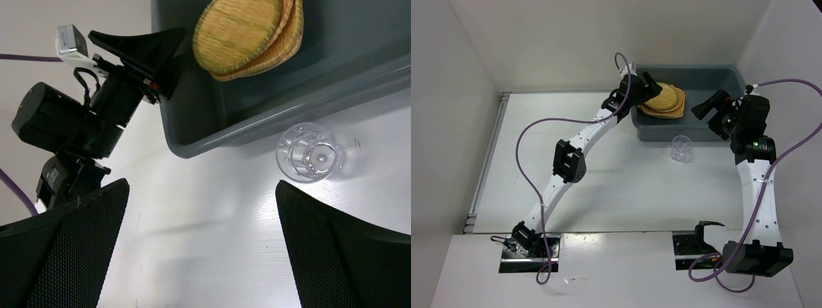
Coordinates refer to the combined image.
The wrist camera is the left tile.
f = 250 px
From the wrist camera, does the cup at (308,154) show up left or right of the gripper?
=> My answer: right.
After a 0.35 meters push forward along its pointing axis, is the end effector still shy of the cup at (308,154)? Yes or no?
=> no
